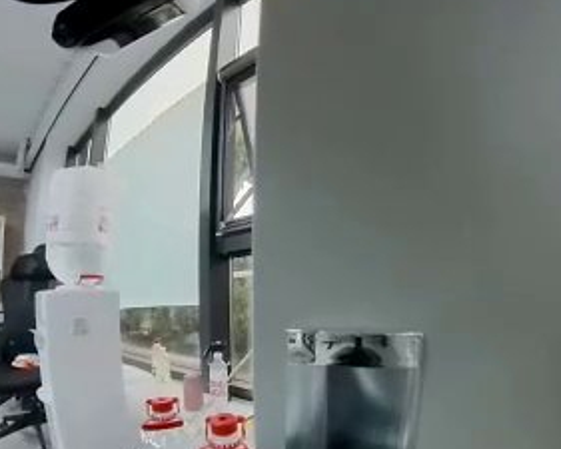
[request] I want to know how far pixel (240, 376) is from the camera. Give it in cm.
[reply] 123.1
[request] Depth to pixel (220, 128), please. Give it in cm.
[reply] 148.0
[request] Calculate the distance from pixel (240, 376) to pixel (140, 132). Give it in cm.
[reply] 189.7
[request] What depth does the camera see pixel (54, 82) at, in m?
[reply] 2.724
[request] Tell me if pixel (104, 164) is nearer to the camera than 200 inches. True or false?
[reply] true
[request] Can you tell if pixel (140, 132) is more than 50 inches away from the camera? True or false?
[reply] true
